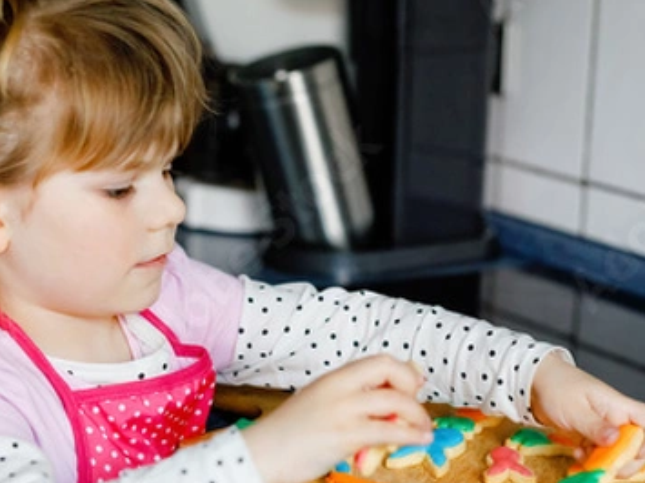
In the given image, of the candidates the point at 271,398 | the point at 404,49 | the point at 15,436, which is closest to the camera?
the point at 15,436

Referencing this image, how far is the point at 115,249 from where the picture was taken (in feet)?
2.79

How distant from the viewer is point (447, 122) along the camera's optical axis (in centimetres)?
153

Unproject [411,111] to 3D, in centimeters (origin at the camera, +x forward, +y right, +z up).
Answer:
(150, 10, 14)

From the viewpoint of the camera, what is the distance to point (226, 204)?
5.33ft

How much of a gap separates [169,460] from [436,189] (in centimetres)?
86

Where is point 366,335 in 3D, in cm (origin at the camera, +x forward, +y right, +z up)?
(104, 3, -7)

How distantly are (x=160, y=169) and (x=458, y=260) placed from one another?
73cm

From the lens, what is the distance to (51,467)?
0.82 metres

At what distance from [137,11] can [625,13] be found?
69cm

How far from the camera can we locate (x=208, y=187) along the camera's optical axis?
5.36 ft

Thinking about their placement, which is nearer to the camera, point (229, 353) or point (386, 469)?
point (386, 469)

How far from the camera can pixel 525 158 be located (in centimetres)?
158

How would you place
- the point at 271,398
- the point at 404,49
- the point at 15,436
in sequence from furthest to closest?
the point at 404,49 > the point at 271,398 > the point at 15,436

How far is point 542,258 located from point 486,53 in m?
0.24

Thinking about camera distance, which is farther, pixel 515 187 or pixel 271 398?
pixel 515 187

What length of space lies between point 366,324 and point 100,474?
0.83ft

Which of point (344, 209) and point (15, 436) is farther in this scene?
point (344, 209)

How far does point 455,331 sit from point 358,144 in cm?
55

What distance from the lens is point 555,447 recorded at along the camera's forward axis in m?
0.91

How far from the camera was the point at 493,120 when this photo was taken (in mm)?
1623

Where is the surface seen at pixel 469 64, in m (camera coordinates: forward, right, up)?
(1.53, 0.16, 0.20)

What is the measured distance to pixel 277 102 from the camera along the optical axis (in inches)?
57.6
